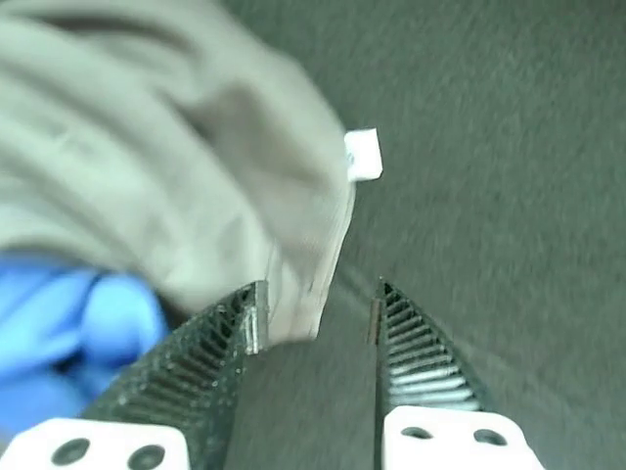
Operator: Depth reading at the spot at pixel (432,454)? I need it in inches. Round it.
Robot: About 3 inches
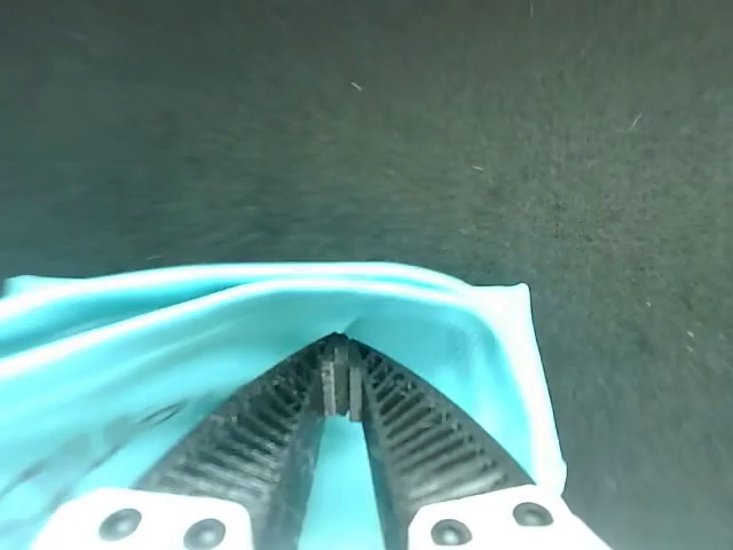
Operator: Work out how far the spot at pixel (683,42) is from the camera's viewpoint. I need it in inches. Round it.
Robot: About 6 inches
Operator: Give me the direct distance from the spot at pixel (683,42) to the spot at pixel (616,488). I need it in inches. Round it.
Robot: About 5 inches
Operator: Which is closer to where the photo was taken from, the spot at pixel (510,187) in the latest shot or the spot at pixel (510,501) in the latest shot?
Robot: The spot at pixel (510,501) in the latest shot
